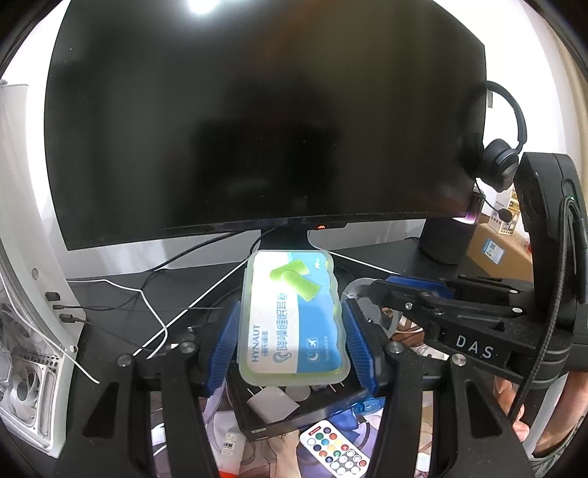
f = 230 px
### What is the depth value of the black speaker at x=446, y=239?
17.7 inches

### How far are the black speaker at x=446, y=239 and the pale green earplug box at x=287, y=294 from each other?
19.7 inches

### Would the pale green earplug box at x=287, y=294 be farther from the viewpoint than the point at x=279, y=416? Answer yes or no.
no

### Camera distance of the point at x=221, y=267?
17.3 inches

